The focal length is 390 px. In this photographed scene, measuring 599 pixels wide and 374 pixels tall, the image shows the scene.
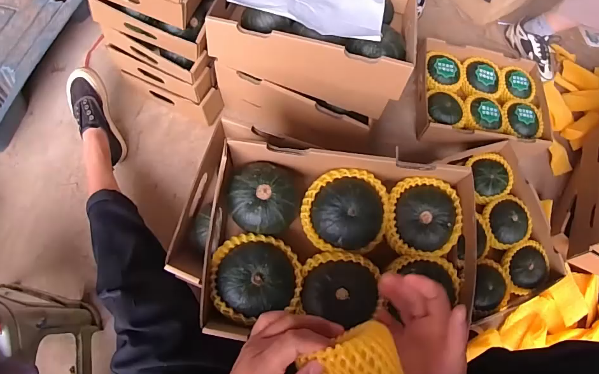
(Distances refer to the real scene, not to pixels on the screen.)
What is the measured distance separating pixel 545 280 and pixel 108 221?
0.87 m

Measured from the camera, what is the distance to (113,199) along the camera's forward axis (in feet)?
2.21

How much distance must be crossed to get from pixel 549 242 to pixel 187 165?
2.669 feet

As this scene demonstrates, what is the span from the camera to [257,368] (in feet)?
0.92

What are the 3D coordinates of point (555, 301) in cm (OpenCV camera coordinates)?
(56.4, 28.7, 72.1)

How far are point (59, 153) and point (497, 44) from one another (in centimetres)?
121.5

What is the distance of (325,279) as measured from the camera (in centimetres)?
50.1

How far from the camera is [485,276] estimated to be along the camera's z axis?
0.71 metres

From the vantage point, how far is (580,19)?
2.564 ft

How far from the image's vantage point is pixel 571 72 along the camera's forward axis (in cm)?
91.0

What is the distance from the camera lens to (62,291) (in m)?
0.71

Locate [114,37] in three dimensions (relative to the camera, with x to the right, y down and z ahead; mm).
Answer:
(-393, -296, 709)

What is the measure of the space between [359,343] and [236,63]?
575 millimetres

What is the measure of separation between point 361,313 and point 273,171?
22.2 cm

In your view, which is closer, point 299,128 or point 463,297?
point 463,297

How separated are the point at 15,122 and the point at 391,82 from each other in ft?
2.99

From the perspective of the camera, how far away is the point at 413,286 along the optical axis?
13.70 inches

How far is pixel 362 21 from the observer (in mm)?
619

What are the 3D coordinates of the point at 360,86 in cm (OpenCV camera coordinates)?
(10.0, -16.4, 62.5)
